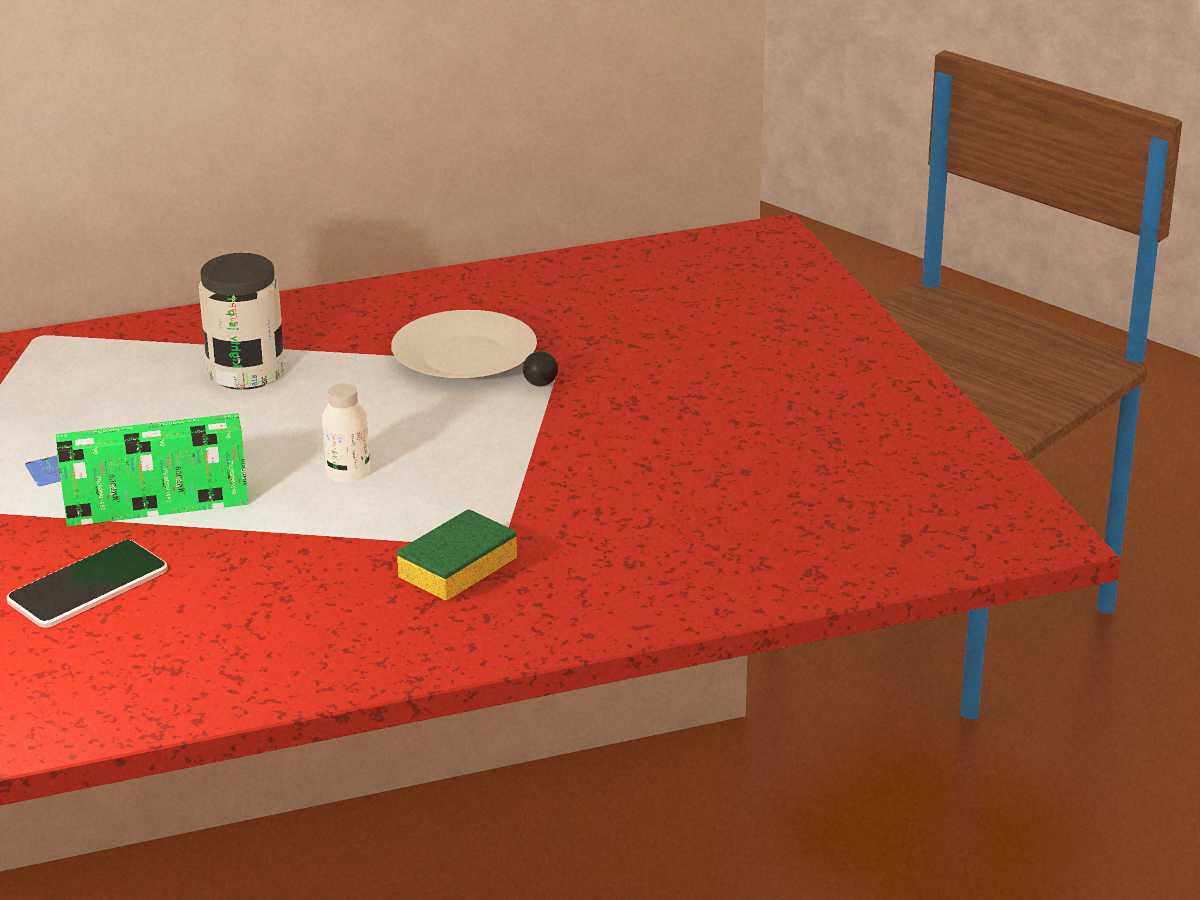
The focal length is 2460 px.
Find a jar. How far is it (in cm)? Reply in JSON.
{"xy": [241, 321], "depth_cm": 271.1}
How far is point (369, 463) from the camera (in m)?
2.599
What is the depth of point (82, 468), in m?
2.484
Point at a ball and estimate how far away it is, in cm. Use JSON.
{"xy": [540, 368], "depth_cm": 273.6}
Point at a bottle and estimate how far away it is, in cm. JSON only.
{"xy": [345, 435], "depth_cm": 255.6}
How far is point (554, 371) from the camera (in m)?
2.745
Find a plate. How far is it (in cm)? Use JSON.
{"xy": [463, 343], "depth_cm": 284.3}
